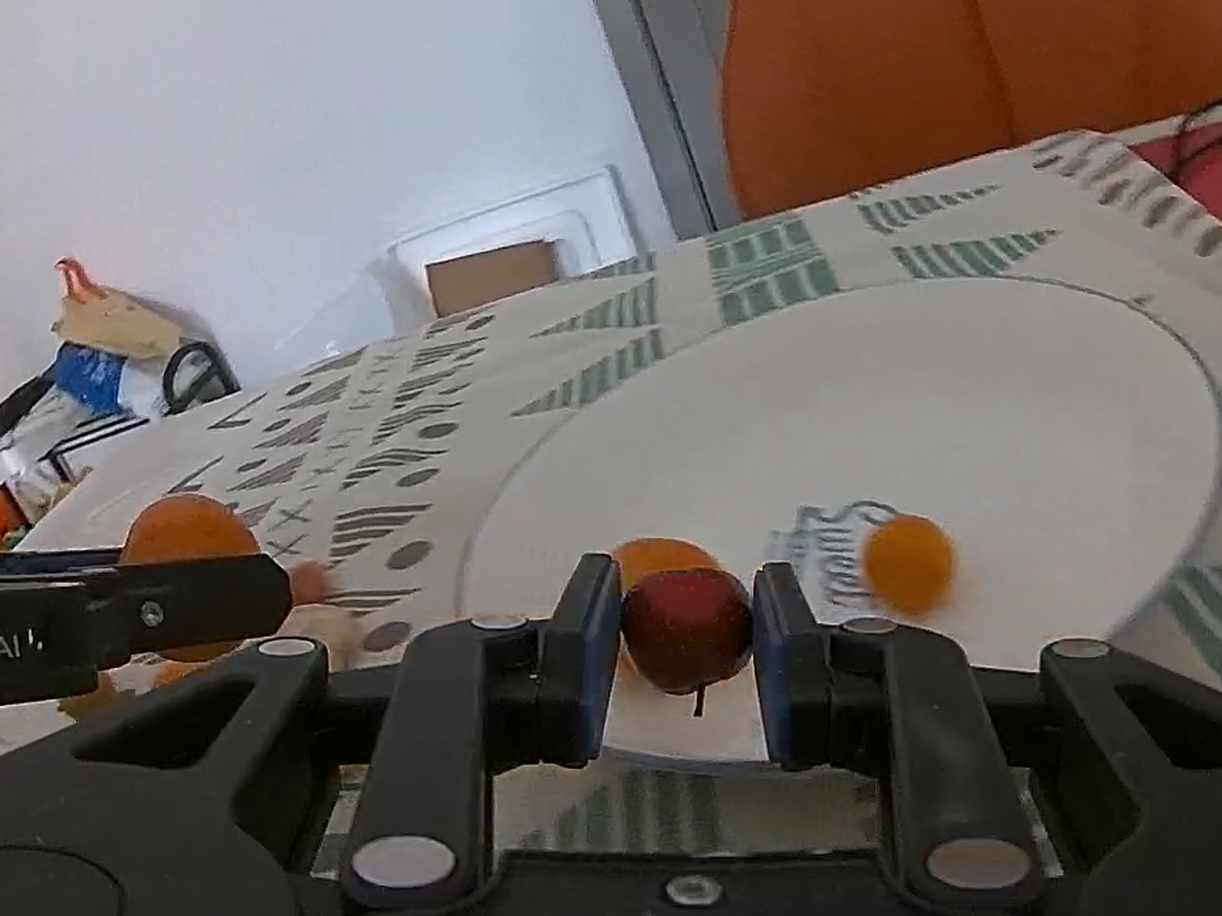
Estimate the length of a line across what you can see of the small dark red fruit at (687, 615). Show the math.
True size ~ 1.6 cm
Edge pixels: (687, 570), (687, 693)
Apparent size = 693 - 570 = 123 px
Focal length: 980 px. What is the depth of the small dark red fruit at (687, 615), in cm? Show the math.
Distance = focal length * true size / apparent size = 980 * 1.6 / 123 = 12.7 cm
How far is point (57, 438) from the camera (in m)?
1.75
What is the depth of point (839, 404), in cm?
32.3
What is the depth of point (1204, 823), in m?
0.06
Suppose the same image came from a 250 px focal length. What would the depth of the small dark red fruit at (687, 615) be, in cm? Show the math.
Distance = focal length * true size / apparent size = 250 * 1.6 / 123 = 3.3 cm
